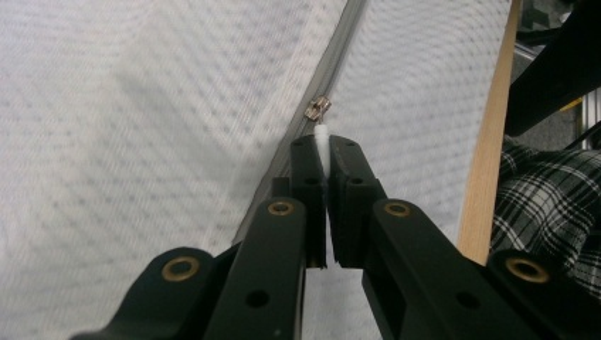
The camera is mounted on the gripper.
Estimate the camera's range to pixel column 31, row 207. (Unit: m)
0.115 m.
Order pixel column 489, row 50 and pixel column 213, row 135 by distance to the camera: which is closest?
Pixel column 213, row 135.
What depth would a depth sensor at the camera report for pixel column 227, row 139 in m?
0.135 m.
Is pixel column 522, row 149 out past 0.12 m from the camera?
Yep.
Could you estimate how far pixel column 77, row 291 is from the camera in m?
0.111 m.
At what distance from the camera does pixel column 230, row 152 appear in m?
0.134 m.
